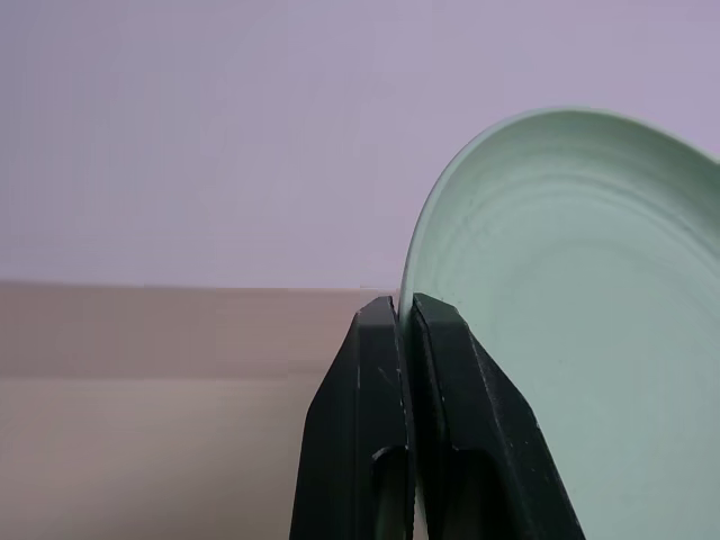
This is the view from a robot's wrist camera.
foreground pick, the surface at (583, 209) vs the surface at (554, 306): surface at (554, 306)
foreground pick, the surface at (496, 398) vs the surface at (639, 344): surface at (496, 398)
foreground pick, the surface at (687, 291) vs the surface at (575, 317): surface at (575, 317)
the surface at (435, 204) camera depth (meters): 0.124
